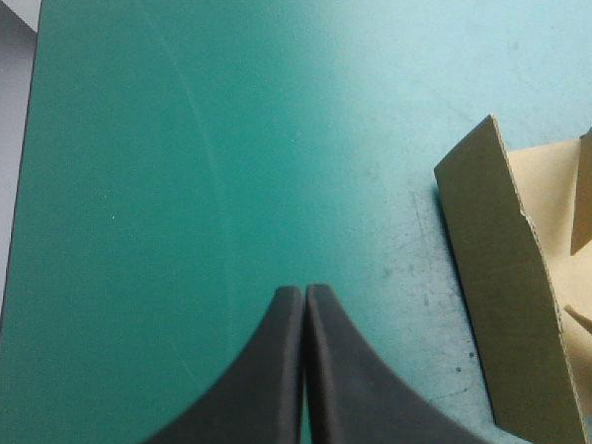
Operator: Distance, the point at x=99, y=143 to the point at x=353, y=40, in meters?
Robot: roughly 0.241 meters
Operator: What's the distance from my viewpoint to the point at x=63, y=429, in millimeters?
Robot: roughly 367 millimeters
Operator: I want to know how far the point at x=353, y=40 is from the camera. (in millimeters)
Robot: roughly 419 millimeters
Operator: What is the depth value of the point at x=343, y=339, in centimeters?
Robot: roughly 9.1 centimeters
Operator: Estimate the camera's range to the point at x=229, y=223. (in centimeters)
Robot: roughly 38.9 centimeters
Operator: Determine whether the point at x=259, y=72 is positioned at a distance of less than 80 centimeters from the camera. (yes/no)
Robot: yes
